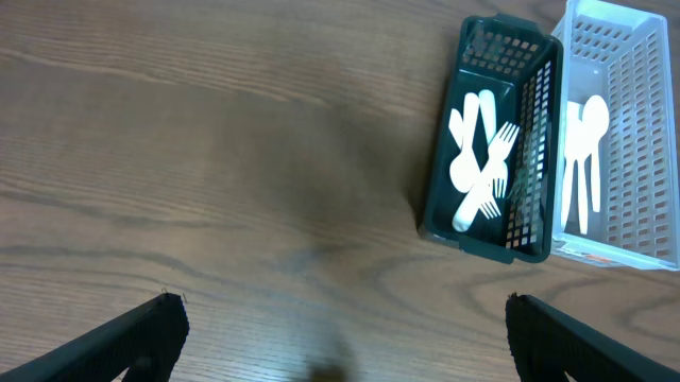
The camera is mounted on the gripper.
Query: Estimate the distance between the camera and the spot at 606,40. Reply in plain English.
Result: That's 473 mm.
Query: For the log: distance between the spot at 190,320 and the spot at 456,133? Reply in plain English.
Result: Somewhere around 394 mm.
Query: How far does the spot at 66,252 lie from the point of view of this shot? Reply in plain English.
Result: I'd say 395 mm.
Query: Along the viewing direction, how far away is the spot at 377,131? Reply in plain English.
Result: Its depth is about 465 mm.
Query: please estimate depth for the spot at 35,114
Reply in plain English.
Result: Looks like 447 mm.
Query: If I drew a straight line from the spot at 377,131 to the spot at 66,252, how long would it be? Reply in plain English.
Result: It's about 403 mm.
Query: Is the camera closer to the spot at 190,320 than to the spot at 456,133?
Result: Yes.
Query: Work out how far the spot at 502,80 is from the camera's viewpoint. Reply in plain English.
Result: The spot at 502,80 sits about 493 mm away.
